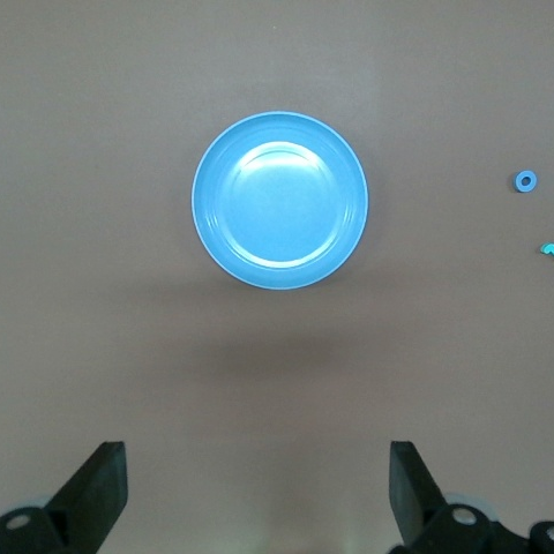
In the plane perpendicular to the gripper's axis, the tool must move to align with the blue plate at column 279, row 195 by 0.001 meters right and 0.130 meters up.
Projected onto the approach axis, the distance from the fingertips to the blue plate at column 279, row 195 comes to 0.367 meters.
